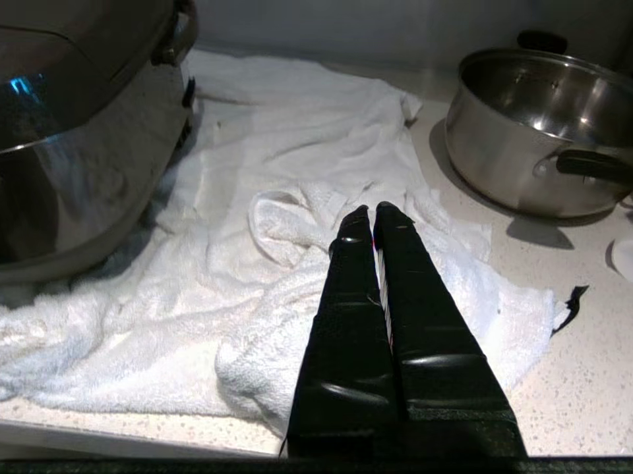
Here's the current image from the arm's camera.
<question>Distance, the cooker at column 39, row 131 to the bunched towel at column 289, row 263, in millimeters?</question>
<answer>210 mm</answer>
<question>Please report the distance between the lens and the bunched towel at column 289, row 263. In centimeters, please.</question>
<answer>39.3 cm</answer>
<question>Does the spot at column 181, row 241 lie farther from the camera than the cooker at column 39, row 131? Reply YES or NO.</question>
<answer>YES</answer>
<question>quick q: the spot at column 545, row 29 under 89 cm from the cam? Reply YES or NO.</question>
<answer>YES</answer>
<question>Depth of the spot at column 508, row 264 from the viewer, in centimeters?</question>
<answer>43.1 cm</answer>
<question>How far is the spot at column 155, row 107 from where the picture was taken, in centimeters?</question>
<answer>38.6 cm</answer>
